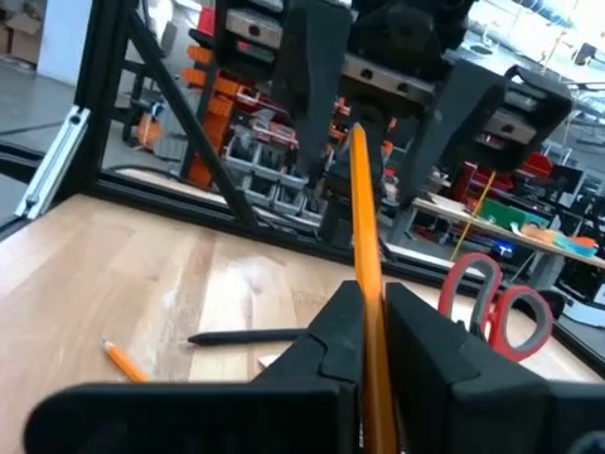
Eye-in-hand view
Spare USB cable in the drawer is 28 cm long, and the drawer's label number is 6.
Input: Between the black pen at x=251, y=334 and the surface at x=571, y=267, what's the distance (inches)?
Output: Between the black pen at x=251, y=334 and the surface at x=571, y=267, the distance is 167.3 inches.
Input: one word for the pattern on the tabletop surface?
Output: Woodgrain
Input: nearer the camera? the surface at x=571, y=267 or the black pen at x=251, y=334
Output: Weighing the surface at x=571, y=267 against the black pen at x=251, y=334 for camera distance, the nearer is the black pen at x=251, y=334.
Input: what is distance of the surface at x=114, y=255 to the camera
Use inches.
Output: Seen from the camera, the surface at x=114, y=255 lies at a depth of 16.5 inches.
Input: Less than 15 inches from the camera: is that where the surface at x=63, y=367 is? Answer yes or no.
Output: yes
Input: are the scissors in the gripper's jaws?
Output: No, the scissors aren't in the jaws.
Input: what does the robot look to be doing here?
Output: Handling an orange pencil
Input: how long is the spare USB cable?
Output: The spare USB cable is 28 cm long.
